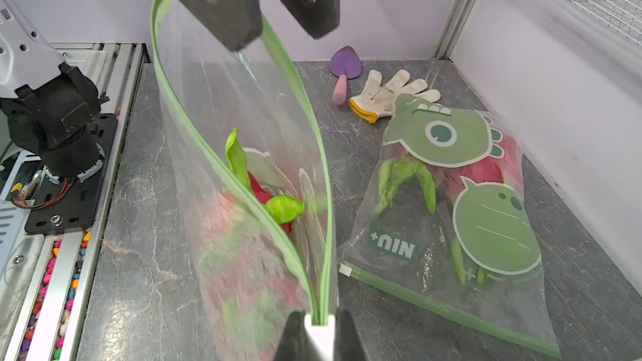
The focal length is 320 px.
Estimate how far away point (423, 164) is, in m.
0.43
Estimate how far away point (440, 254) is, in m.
0.38
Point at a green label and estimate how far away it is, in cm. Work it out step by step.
Position in the image: (384, 241)
Edge pixels: (368, 235), (419, 255)
Size in pixels = sqrt((419 - 368)**2 + (255 - 235)**2) = 55 px
Physical size ~ 6.4 cm
Distance = focal length * physical size / size in pixels = 320 * 6.4 / 55 = 37.2 cm
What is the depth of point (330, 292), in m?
0.09
